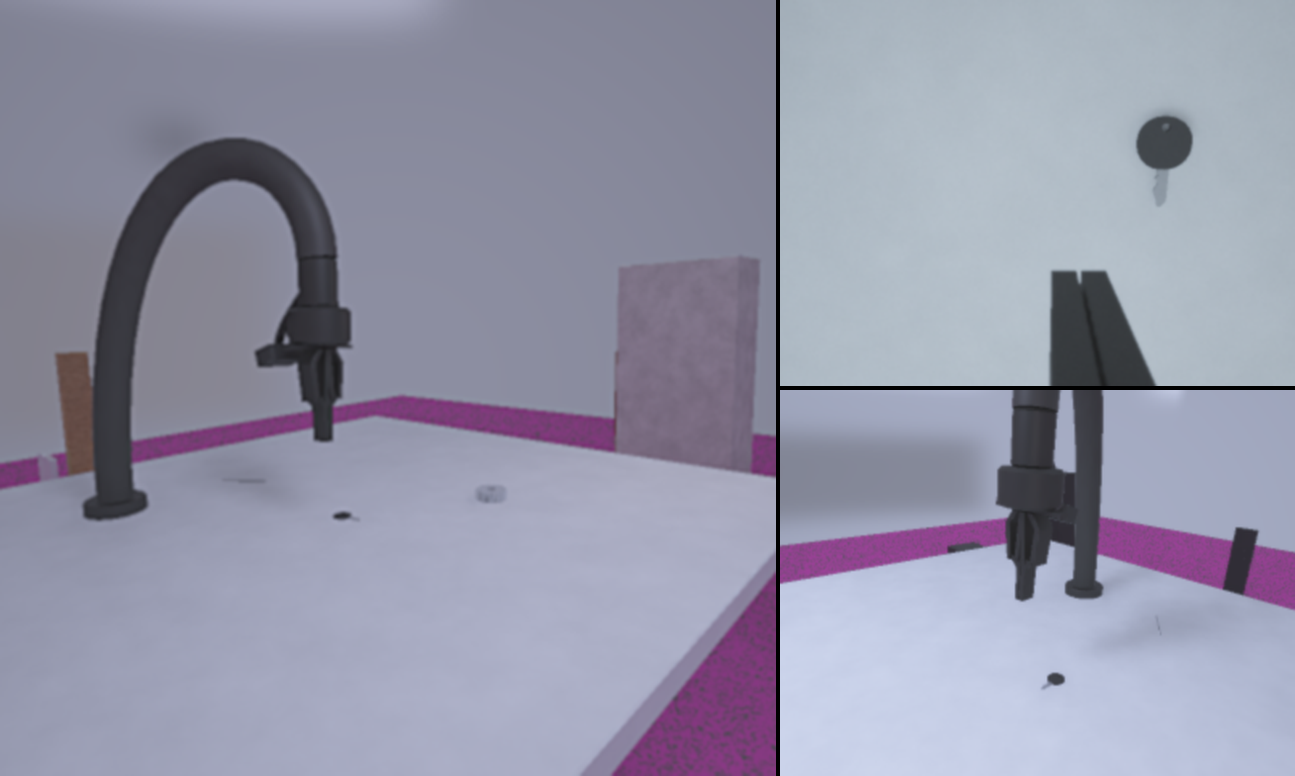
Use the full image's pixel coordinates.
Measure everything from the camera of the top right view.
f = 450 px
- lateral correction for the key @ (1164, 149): Right.
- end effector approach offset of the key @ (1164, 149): 11.4 cm.
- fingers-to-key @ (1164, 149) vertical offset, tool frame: Up 1.8 cm.
